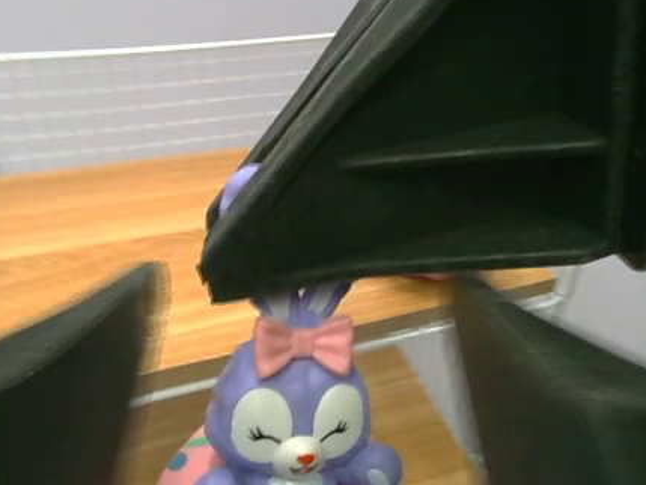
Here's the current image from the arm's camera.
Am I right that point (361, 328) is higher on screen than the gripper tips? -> No.
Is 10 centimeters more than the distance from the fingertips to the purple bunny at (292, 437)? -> Yes.
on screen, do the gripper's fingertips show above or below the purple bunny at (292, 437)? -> Above.
